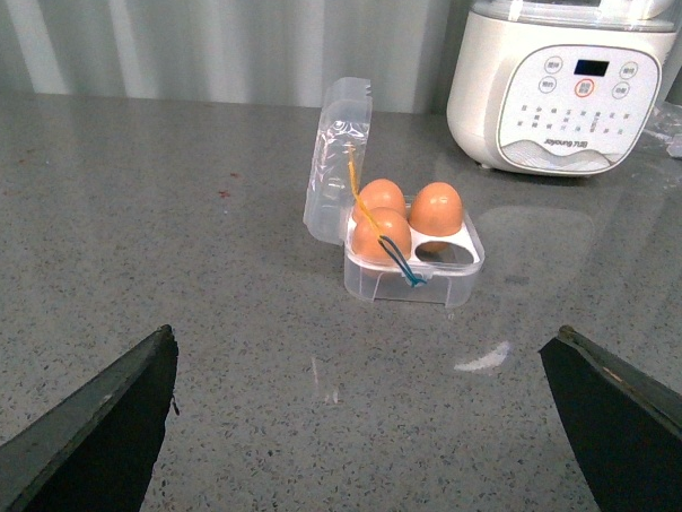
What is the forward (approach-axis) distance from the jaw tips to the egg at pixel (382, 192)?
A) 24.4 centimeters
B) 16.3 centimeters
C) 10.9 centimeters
A)
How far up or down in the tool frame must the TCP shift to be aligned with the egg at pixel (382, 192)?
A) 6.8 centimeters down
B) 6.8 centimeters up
A)
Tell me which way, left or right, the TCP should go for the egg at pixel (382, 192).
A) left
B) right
B)
